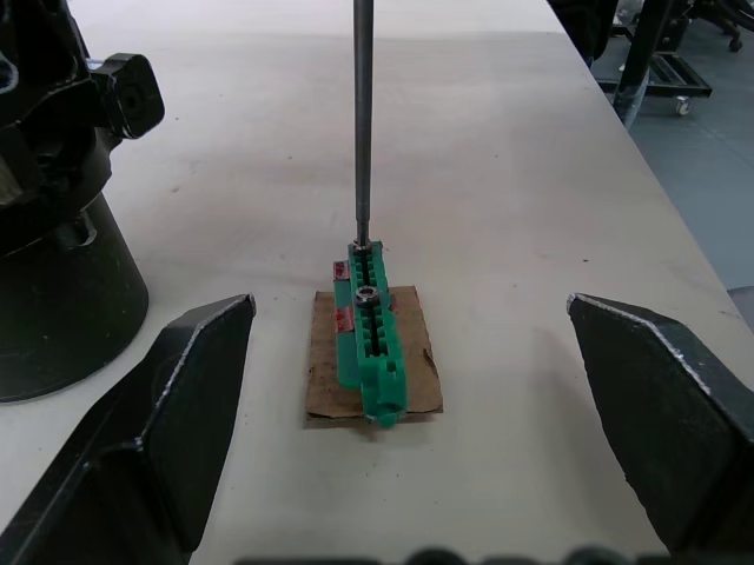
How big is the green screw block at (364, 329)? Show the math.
Real size ≈ 4.0 cm
Edge pixels: (353, 245), (378, 423)
Apparent size = √((378 - 353)² + (423 - 245)²) = 180 px
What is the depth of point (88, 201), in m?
0.09
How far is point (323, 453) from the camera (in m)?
0.09
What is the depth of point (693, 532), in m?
0.06
